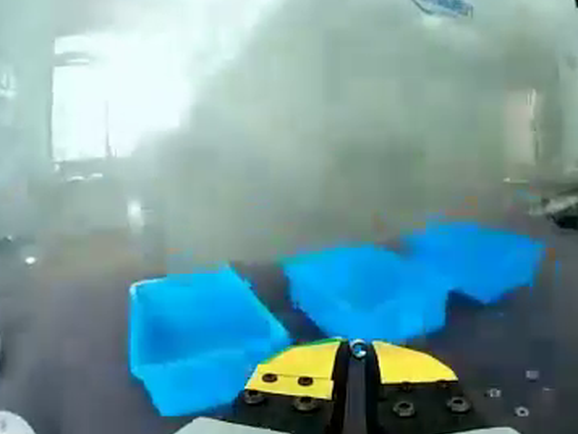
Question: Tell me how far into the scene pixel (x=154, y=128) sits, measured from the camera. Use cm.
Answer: 46.8 centimetres

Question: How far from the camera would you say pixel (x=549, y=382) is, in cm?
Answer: 18.9 centimetres

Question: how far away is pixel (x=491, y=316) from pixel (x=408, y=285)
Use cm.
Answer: 9.9 centimetres

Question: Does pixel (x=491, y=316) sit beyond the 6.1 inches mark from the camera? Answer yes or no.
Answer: yes

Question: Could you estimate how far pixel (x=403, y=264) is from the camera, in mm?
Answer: 365 millimetres

